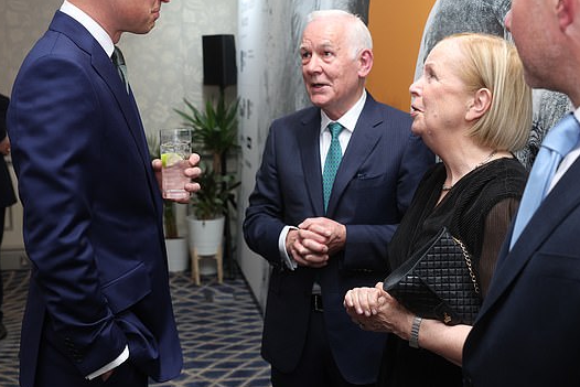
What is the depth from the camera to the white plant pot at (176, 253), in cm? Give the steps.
Edge pixels: (175, 237), (180, 273)
Real size across the line of sight ≈ 33.1 cm
Apparent size = √((180 − 175)² + (273 − 237)²) = 36 px
Focal length ≈ 660 px
Depth = focal length × real size ÷ apparent size = 660 × 33.1 ÷ 36 = 606.8 cm
